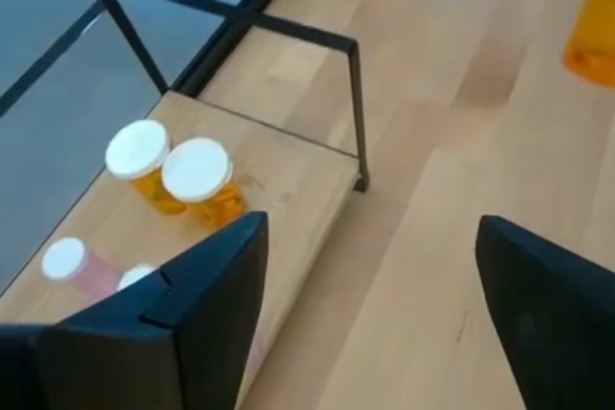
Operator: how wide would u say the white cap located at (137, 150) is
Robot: It's about 1.8 inches across.
